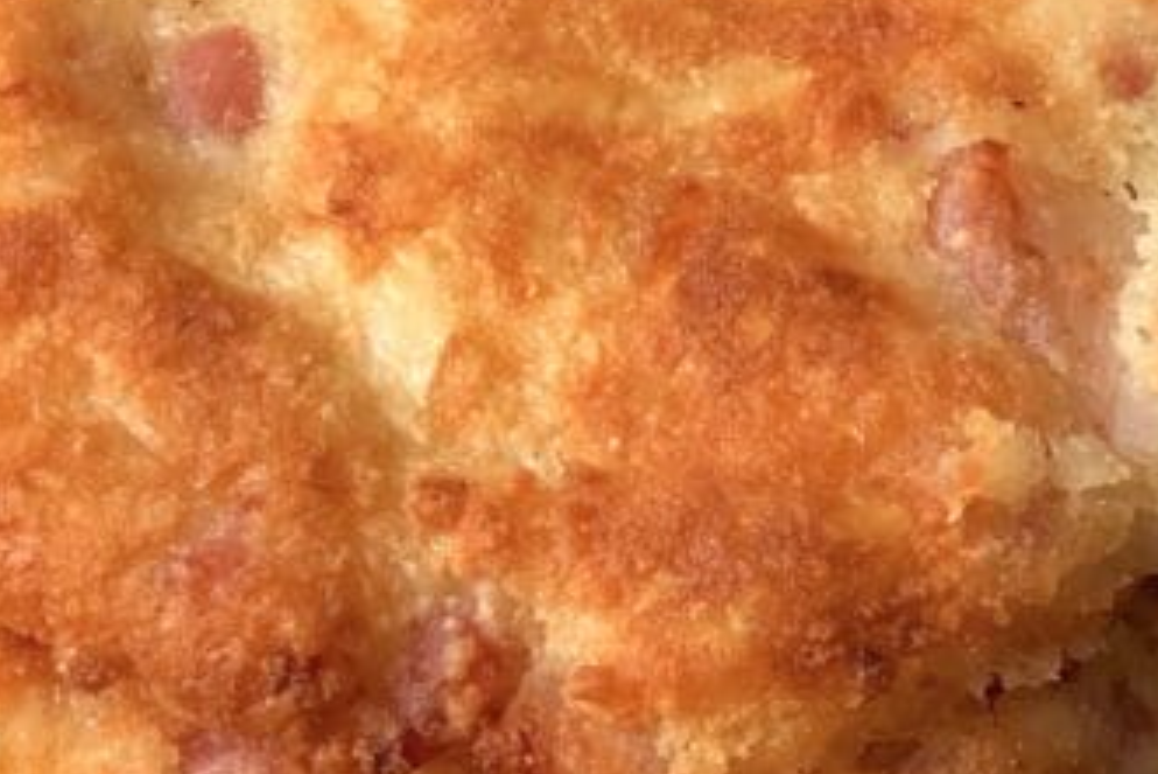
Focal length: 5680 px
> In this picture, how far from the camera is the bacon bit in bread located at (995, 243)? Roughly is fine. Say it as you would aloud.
Thirty-three centimetres.
